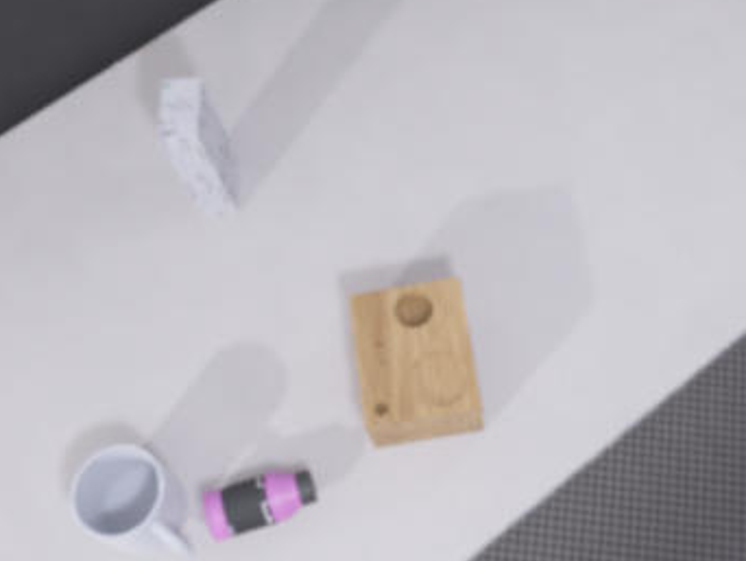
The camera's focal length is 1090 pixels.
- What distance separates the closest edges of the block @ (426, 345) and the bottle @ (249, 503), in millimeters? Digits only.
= 60
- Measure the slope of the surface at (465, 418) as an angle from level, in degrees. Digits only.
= 88
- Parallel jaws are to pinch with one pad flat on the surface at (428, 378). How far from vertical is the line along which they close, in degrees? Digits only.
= 0
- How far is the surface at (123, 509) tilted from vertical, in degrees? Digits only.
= 90
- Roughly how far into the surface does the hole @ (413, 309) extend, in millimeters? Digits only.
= 25
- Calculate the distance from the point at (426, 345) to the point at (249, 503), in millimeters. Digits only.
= 202
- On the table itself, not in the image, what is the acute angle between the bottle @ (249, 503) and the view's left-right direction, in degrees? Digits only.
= 15
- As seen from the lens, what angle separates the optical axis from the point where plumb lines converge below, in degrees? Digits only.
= 23
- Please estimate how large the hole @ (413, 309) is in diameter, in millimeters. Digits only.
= 35
